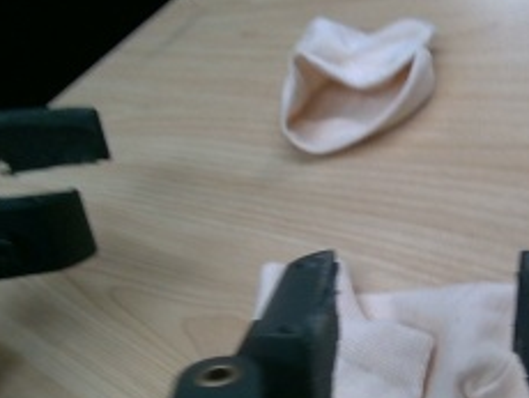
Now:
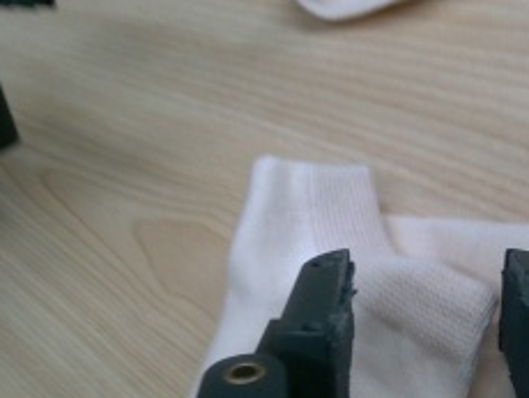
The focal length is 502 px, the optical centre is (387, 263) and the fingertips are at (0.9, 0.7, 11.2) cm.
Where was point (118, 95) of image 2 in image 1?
[164, 225]
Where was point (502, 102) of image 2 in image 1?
[447, 203]
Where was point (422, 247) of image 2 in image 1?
[384, 313]
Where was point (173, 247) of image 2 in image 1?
[214, 335]
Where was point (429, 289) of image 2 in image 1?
[387, 340]
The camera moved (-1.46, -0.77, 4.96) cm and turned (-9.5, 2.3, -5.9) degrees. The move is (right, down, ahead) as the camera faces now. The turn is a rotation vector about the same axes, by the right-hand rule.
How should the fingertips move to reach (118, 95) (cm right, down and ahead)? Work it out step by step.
In image 1: (164, 225)
Lens distortion: small
Without the rotation = (164, 225) rotated by (9.5, -2.3, 5.9) degrees = (142, 113)
Disparity in x = 142 - 118 = 24 px
Pixels from centre = 142 - 387 = -245 px
Depth = (focal length * move right - pixels from centre * move ahead) / disparity = (502 * (-1.46) - (-245) * 4.96) / 24 = (-732.92 - (-1215.2)) / 24 = 482.28 / 24 = 20.1 cm
Right of the camera ~ -10.9 cm
Down from the camera ~ -6.8 cm
From the fingertips = (right, down, depth) - fingertips = (-10.9, -6.8, 20.1) - (0.9, 0.7, 11.2) = (-11.8, -7.5, 8.9) cm
Would the fingertips close on that exact spot? no
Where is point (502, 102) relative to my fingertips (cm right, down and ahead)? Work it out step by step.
In image 1: (447, 203)
Lens distortion: small
Without the rotation = (447, 203) rotated by (9.5, -2.3, 5.9) degrees = (439, 122)
Disparity in x = 439 - 502 = -63 px
Pixels from centre = 439 - 387 = 52 px
Depth = (focal length * move right - pixels from centre * move ahead) / disparity = (502 * (-1.46) - 52 * 4.96) / (-63) = (-732.92 - 257.92) / (-63) = -990.84 / (-63) = 15.7 cm
Right of the camera = (x - centre x) * depth / focal length = (502 - 387) * 15.7 / 502 = 3.6 cm
Down from the camera = (y - centre y) * depth / focal length = (102 - 263) * 15.7 / 502 = -5.0 cm
From the fingertips = (right, down, depth) - fingertips = (3.6, -5.0, 15.7) - (0.9, 0.7, 11.2) = (2.7, -5.7, 4.5) cm
Would the fingertips close on that exact spot? no
